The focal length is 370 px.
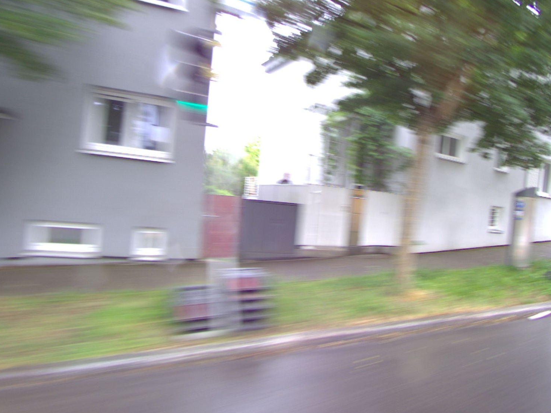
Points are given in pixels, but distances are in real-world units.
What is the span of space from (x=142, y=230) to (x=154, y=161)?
53.5 inches

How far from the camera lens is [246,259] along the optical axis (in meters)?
7.91

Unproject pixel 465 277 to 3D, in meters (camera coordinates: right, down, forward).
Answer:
(3.39, 1.20, 6.47)

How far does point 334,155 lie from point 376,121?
2127 mm

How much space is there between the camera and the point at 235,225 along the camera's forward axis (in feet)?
26.0

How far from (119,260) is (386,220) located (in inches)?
250

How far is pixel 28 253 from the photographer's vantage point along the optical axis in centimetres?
668

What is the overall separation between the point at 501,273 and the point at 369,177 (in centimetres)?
410

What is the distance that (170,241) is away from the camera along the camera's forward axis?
732 cm

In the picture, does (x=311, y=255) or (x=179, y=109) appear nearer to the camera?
(x=179, y=109)

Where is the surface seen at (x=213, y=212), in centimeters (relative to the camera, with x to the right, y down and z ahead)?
(-130, 12, 771)

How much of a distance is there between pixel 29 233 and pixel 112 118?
562 cm

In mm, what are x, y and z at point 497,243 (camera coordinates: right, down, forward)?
(7006, 1117, 11474)

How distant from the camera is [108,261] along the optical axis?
277 inches

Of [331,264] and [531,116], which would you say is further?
[331,264]

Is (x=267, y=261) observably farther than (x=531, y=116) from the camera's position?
Yes

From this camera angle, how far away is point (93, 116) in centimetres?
715

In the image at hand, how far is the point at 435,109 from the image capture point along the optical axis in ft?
17.6

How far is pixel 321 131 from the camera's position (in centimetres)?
1198

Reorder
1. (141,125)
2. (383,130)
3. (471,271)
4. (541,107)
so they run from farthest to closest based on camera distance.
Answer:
(141,125) > (383,130) > (471,271) > (541,107)

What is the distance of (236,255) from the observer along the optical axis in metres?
7.90

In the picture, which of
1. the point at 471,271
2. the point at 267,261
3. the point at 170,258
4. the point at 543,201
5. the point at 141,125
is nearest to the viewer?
the point at 471,271

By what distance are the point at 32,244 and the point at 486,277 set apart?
8307mm
